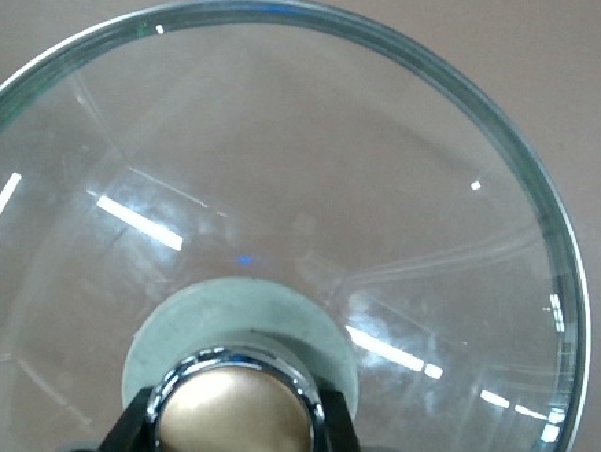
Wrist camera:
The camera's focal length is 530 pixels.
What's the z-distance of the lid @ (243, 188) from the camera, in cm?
Around 32.9 centimetres.

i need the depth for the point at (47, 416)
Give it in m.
The depth is 0.316 metres.

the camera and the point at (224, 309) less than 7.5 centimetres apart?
Nope.

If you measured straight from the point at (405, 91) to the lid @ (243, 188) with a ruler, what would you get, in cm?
It comes to 11.4 centimetres.

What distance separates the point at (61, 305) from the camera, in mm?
Close to 319 millimetres.

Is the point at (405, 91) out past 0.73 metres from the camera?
Nope.

